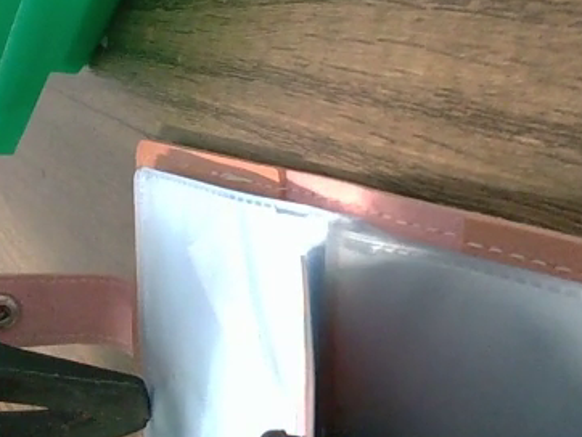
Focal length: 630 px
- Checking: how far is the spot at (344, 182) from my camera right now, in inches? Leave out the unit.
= 4.3
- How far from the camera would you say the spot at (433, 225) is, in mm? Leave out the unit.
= 91
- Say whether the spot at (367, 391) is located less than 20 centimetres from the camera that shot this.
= Yes.
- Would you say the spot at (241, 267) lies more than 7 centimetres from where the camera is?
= Yes.
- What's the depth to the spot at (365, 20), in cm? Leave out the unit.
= 10.3
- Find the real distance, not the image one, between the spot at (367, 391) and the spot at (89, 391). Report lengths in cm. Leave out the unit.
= 8.1
